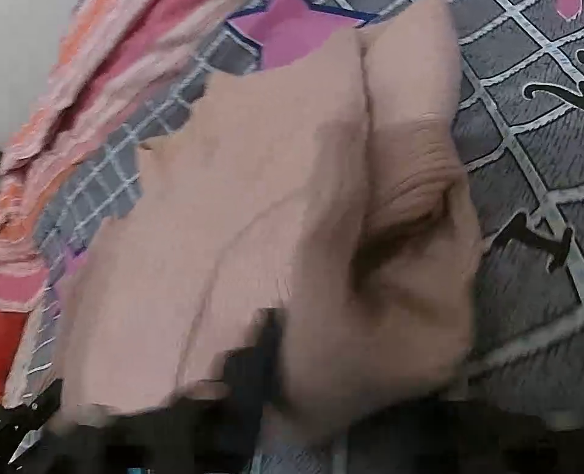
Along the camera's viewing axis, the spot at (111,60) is 349 millimeters out.
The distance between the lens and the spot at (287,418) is 98 millimeters.
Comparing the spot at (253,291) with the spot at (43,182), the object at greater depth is the spot at (43,182).
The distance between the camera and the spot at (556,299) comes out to 81 millimeters.
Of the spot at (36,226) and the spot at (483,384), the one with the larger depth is the spot at (36,226).
